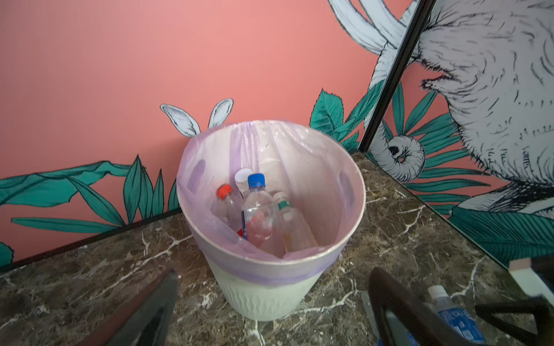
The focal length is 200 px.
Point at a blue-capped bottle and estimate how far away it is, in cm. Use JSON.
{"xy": [260, 209], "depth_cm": 33.4}
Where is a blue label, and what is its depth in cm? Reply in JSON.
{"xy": [456, 317], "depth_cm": 37.0}
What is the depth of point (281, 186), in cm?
45.2
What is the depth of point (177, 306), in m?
0.41
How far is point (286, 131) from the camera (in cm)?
38.0
